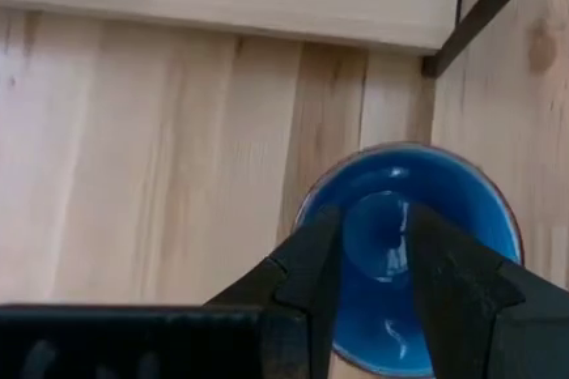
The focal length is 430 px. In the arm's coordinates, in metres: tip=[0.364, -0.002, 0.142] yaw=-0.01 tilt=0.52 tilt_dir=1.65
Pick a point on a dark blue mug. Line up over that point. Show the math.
Dark blue mug: at (399, 174)
Spot straight below the gripper: (374, 223)
Offset right in the picture: about 0.011 m
Offset up in the picture: about 0.019 m
Picture right, in the arm's axes = (cos(yaw), sin(yaw)) = (cos(-0.01), sin(-0.01)) = (1.000, -0.010)
Picture up, in the arm's axes = (-sin(yaw), cos(yaw)) = (0.010, 1.000)
Move = offset right * picture right + offset up * picture up = 0.011 * (1.000, -0.010) + 0.019 * (0.010, 1.000) = (0.011, 0.019) m
Target = tip + move = (0.364, -0.002) + (0.011, 0.019) = (0.375, 0.017) m
Length of the move = sqrt(0.011^2 + 0.019^2) = 0.022 m
Lined up before moving (within 0.02 m)? 0.022 >= 0.02, so no
